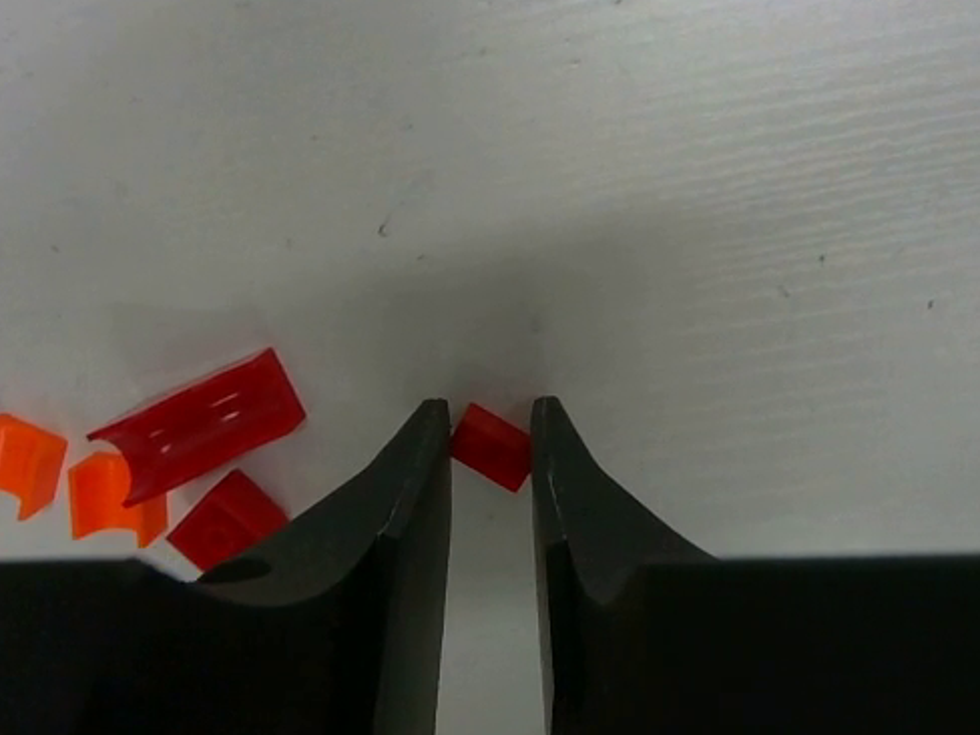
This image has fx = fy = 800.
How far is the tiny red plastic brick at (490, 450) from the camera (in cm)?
15.2
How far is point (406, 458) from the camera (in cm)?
11.0
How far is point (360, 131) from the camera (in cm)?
14.4
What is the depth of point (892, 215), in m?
0.137
